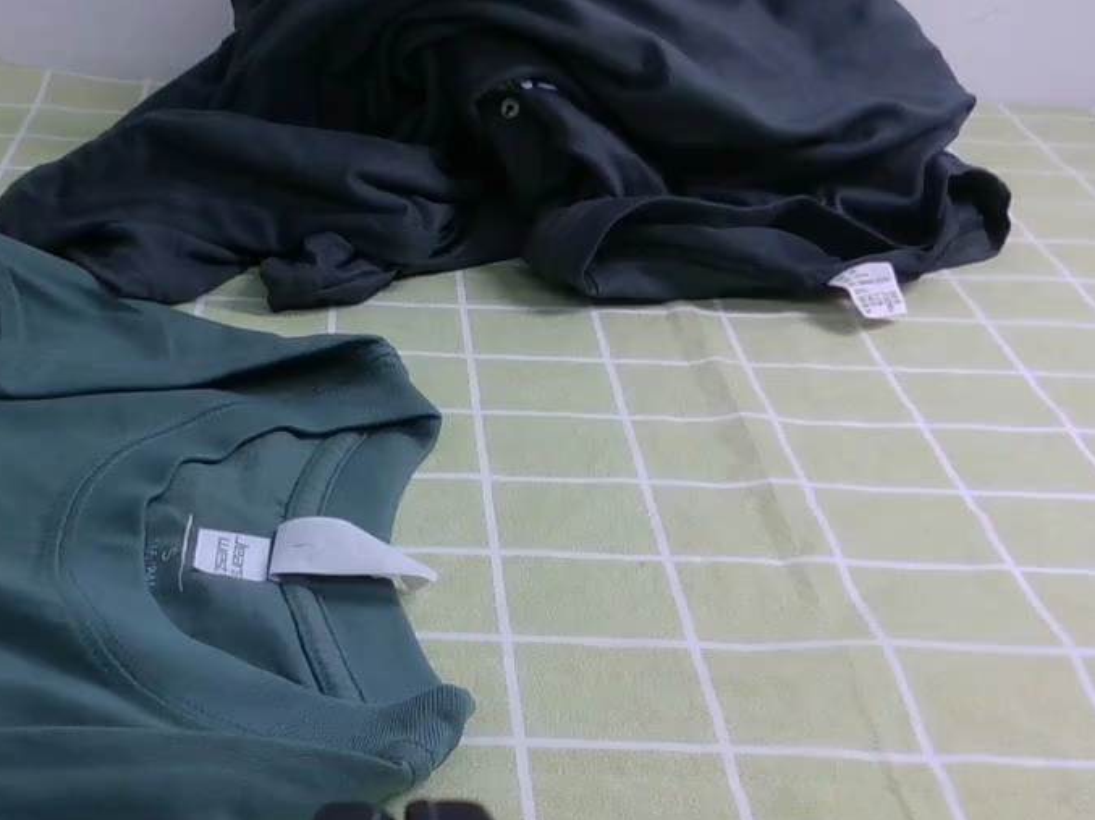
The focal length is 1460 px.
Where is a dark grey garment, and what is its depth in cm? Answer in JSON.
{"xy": [644, 104], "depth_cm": 52.1}
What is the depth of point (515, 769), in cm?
33.7
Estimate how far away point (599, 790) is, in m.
0.333
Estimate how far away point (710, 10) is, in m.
0.554
